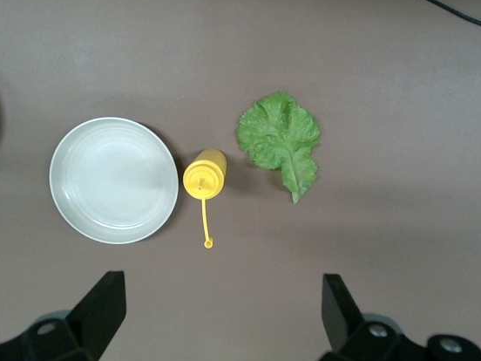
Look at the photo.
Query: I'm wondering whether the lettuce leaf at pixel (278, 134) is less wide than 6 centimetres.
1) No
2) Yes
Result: 1
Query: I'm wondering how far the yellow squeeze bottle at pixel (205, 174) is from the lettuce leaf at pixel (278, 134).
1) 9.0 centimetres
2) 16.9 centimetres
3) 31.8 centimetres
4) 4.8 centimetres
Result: 2
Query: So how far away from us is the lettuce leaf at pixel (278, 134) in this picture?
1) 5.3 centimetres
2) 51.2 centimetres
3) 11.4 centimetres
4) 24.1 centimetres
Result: 2
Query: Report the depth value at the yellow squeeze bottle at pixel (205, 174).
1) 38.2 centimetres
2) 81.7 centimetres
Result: 1
